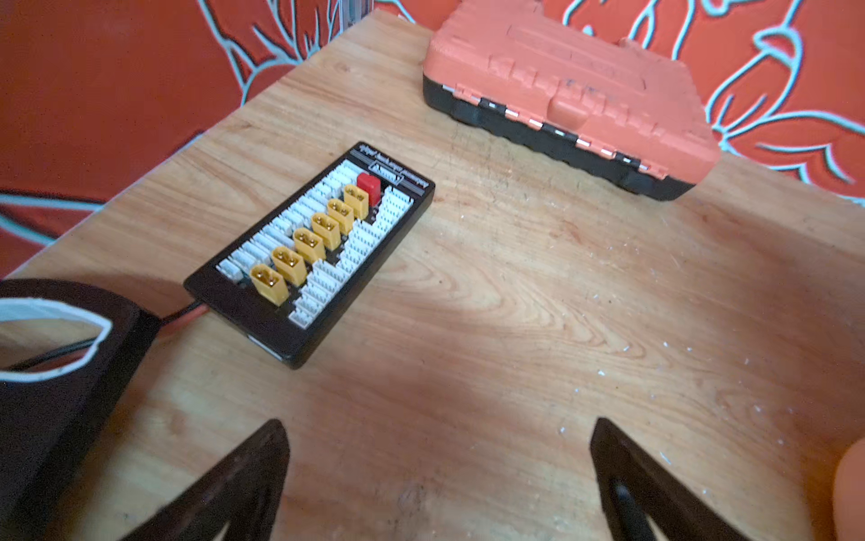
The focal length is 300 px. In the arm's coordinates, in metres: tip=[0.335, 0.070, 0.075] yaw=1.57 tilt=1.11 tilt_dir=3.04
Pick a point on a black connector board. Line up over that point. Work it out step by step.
Black connector board: pixel (286, 316)
Where the gripper would land: (411, 456)
Gap right in the picture: about -0.068 m
Gap up in the picture: about 0.054 m
Picture right, in the arm's axes = (cos(yaw), sin(yaw)) = (cos(1.57), sin(1.57)) = (0.001, 1.000)
Picture up, in the arm's axes = (-sin(yaw), cos(yaw)) = (-1.000, 0.001)
Move = gap right * picture right + gap up * picture up = -0.068 * (0.001, 1.000) + 0.054 * (-1.000, 0.001) = (-0.054, -0.068) m
Target = tip + move = (0.335, 0.070) + (-0.054, -0.068) = (0.281, 0.002) m
Length of the move = sqrt((-0.054)^2 + (-0.068)^2) = 0.087 m
Lined up already (within 0.02 m)? 0.087 >= 0.02, so no
